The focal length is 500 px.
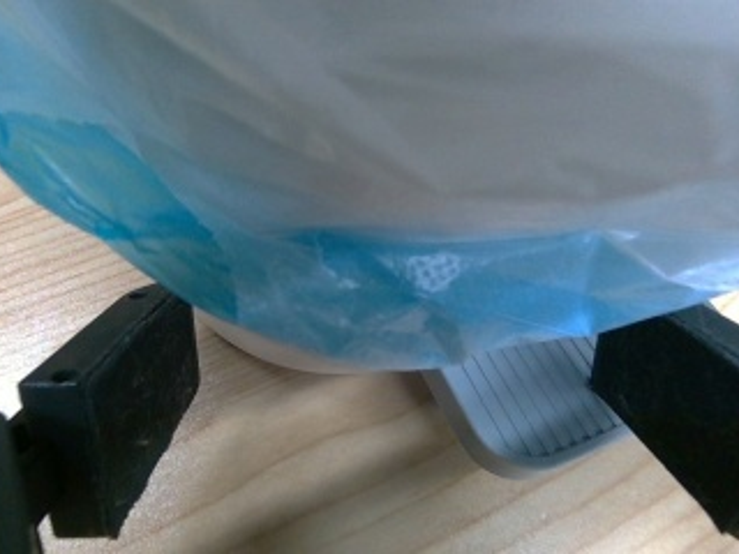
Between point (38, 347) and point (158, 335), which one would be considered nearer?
point (158, 335)

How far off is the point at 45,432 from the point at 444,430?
8.7 cm

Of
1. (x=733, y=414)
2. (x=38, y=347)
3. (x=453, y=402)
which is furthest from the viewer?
(x=38, y=347)

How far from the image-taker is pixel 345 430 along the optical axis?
0.12 meters

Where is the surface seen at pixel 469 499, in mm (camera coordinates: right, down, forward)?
(23, 51, 116)

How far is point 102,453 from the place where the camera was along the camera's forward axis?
62 mm

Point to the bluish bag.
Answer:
[352,174]

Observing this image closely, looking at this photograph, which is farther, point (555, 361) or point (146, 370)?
point (555, 361)

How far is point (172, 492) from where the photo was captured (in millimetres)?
107

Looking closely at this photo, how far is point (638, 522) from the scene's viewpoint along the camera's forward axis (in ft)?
0.39

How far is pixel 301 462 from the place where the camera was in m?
0.11

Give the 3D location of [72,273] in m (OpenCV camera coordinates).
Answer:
(-0.078, -0.001, 0.127)

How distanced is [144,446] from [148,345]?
0.01 metres

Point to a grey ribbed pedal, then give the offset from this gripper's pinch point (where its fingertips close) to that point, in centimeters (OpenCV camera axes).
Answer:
[530,400], offset (2.6, 1.5, -1.9)

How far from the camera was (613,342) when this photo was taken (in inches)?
3.55

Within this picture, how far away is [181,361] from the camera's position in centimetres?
8.4

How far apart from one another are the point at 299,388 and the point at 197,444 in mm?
26

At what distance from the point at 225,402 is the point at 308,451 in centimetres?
2.3

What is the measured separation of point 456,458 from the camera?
4.72 inches
